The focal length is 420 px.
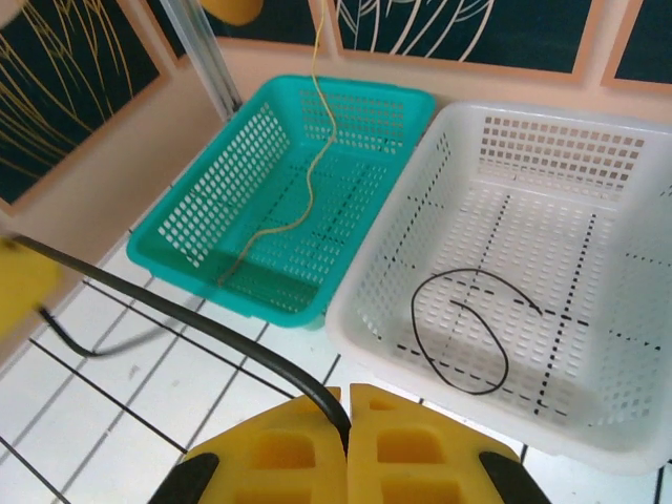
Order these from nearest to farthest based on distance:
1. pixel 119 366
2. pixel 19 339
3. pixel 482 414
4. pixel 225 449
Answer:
1. pixel 225 449
2. pixel 482 414
3. pixel 119 366
4. pixel 19 339

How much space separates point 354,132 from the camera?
0.613 meters

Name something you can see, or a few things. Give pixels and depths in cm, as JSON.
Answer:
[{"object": "white basket", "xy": [567, 152], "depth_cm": 47.1}]

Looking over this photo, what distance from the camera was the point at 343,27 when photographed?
578 millimetres

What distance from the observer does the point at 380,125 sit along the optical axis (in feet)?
1.901

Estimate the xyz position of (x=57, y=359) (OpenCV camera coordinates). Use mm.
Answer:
(-364, 135, 537)

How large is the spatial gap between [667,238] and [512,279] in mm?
143

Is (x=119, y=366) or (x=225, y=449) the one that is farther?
(x=119, y=366)

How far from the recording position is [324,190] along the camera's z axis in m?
0.603

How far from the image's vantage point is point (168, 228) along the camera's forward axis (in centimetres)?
51.1

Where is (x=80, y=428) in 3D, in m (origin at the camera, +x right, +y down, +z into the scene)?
(-0.295, 0.199, 0.474)

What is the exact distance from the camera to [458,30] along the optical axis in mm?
502

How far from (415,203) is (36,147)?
1.711 ft

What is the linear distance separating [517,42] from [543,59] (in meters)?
0.036

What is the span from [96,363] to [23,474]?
13.1 centimetres

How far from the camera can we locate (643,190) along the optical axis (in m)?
0.443

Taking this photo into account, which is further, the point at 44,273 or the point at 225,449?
the point at 44,273

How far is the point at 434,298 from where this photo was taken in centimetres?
46.9
